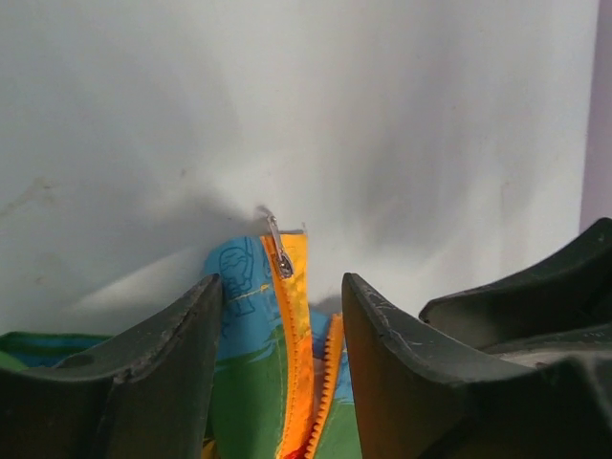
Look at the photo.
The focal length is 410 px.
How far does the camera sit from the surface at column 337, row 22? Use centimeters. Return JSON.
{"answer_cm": 19.3}

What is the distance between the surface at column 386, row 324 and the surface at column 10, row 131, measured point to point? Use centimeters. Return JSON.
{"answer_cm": 11.5}

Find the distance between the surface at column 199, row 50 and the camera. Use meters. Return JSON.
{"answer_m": 0.147}

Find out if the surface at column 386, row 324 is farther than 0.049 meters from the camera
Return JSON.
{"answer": true}

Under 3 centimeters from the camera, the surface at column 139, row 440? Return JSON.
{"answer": false}

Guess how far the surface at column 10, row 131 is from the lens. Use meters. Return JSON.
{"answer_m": 0.112}

